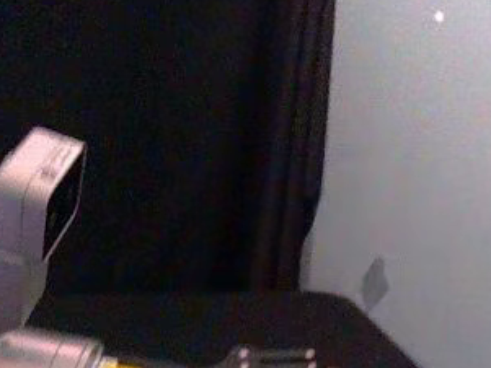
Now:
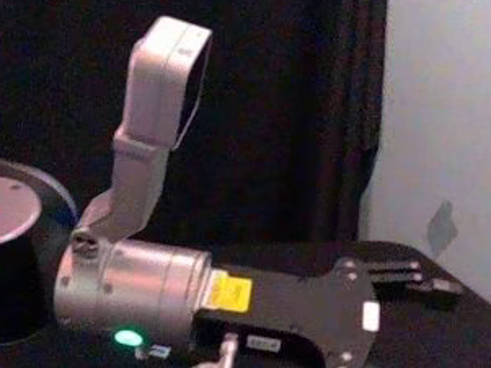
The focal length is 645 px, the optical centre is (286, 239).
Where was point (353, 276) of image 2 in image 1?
[245, 366]
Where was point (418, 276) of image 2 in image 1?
[312, 365]
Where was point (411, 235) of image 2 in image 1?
[347, 286]
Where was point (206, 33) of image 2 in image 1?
[78, 148]
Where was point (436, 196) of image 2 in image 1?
[370, 251]
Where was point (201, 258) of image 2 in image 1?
[89, 347]
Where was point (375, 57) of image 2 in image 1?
[319, 108]
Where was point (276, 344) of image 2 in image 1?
out of view
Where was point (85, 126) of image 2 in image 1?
hidden
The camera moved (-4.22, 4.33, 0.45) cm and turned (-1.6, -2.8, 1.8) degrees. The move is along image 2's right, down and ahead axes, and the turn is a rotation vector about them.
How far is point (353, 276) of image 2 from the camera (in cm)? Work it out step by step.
Match in image 1: (245, 366)
Lens distortion: small
Without the rotation = (245, 366) rotated by (1.6, 2.8, -1.8) degrees = (280, 348)
Disparity in x = 280 - 353 = -73 px
Pixels from centre = 280 - 286 = -6 px
Depth = (focal length * move right - pixels from centre * move ahead) / disparity = (645 * (-4.22) - (-6) * 0.45) / (-73) = (-2721.9 - (-2.7)) / (-73) = -2719.2 / (-73) = 37.2 cm
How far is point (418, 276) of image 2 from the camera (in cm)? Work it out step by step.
Match in image 1: (312, 365)
Lens distortion: small
Without the rotation = (312, 365) rotated by (1.6, 2.8, -1.8) degrees = (347, 345)
Disparity in x = 347 - 418 = -71 px
Pixels from centre = 347 - 286 = 61 px
Depth = (focal length * move right - pixels from centre * move ahead) / disparity = (645 * (-4.22) - 61 * 0.45) / (-71) = (-2721.9 - 27.45) / (-71) = -2749.35 / (-71) = 38.7 cm
